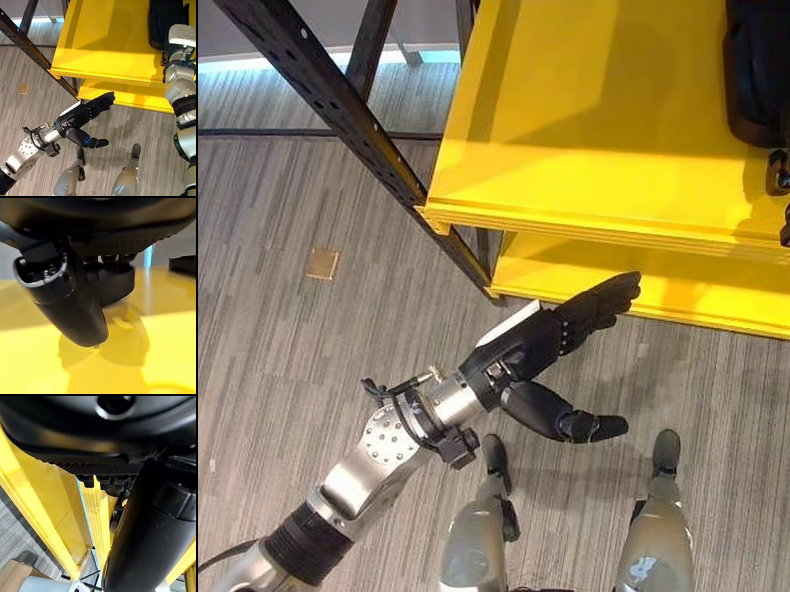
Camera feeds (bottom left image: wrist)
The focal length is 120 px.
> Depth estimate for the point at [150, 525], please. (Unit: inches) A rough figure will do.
2 inches
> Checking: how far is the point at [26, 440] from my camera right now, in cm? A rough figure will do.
6 centimeters
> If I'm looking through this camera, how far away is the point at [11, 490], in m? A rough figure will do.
0.67 meters
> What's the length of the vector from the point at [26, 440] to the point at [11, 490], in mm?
720 millimeters
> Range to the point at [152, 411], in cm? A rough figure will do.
4 centimeters
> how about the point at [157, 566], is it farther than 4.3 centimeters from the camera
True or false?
True
